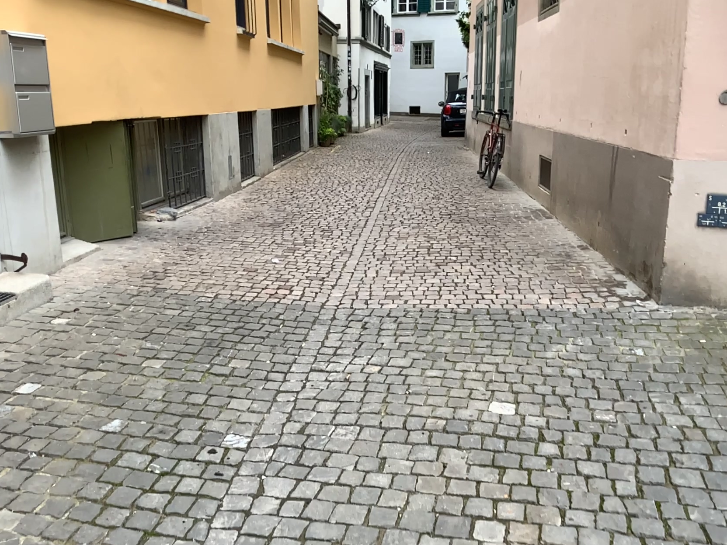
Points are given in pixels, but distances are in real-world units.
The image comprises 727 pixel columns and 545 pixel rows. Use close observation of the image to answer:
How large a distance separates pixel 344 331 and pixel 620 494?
6.72ft

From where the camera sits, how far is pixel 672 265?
4.30m

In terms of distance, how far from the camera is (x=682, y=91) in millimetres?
4067

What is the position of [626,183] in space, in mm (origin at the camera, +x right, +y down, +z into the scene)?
(1861, -629, 4884)

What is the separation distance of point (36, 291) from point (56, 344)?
0.92 m

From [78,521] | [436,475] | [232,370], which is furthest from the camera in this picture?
[232,370]

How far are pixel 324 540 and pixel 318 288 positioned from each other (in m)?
2.87

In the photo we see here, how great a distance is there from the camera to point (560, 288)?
4.79 metres

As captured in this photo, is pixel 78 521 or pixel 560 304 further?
pixel 560 304

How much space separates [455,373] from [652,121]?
225 cm

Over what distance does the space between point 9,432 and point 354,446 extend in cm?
138

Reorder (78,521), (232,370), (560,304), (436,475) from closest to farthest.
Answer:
(78,521), (436,475), (232,370), (560,304)

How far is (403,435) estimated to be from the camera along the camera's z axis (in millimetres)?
2878

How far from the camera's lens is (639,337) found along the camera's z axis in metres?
3.86

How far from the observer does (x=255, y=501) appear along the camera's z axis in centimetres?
246

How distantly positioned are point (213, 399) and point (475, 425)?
1197 mm

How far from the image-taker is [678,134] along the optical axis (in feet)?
13.5

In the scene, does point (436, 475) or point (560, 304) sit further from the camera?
point (560, 304)

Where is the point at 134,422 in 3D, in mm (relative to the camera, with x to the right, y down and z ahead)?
(-966, 635, 2963)

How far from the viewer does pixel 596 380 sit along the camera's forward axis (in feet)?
10.9

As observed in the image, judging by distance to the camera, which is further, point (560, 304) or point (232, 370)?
point (560, 304)

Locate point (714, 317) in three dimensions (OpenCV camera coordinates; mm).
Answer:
(2077, 269, 4085)

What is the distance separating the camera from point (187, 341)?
3921 millimetres
